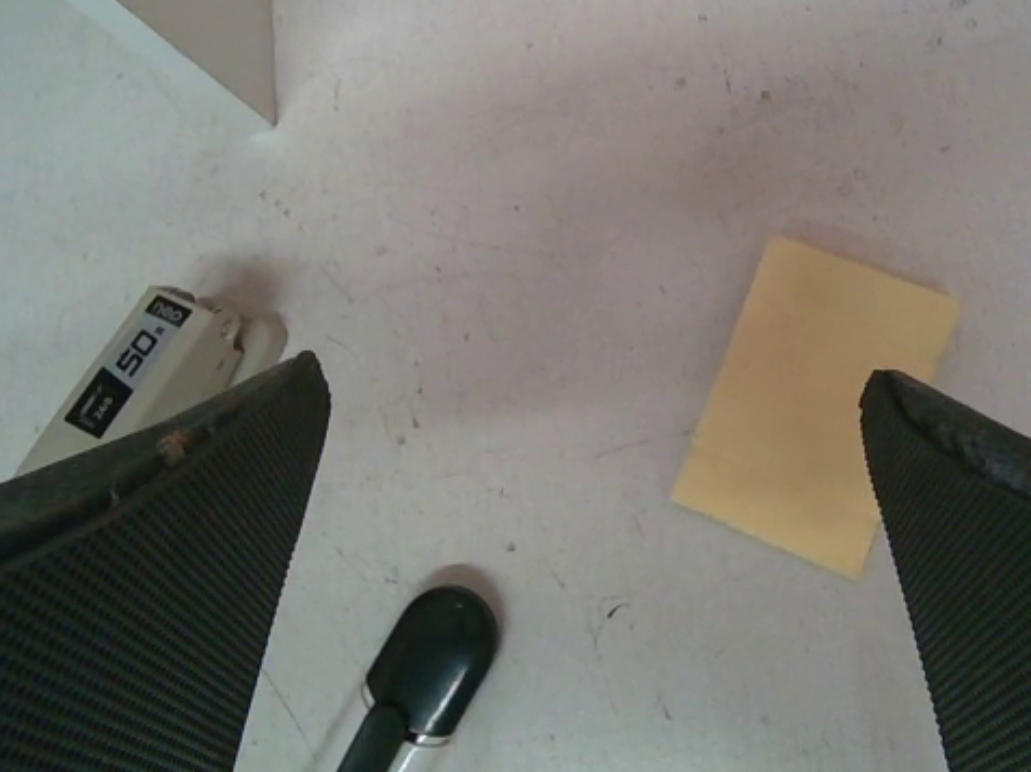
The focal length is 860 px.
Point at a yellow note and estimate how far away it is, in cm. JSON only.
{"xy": [822, 407], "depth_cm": 22.0}
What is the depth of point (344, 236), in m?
0.267
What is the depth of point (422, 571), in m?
0.236
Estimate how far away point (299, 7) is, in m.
0.294
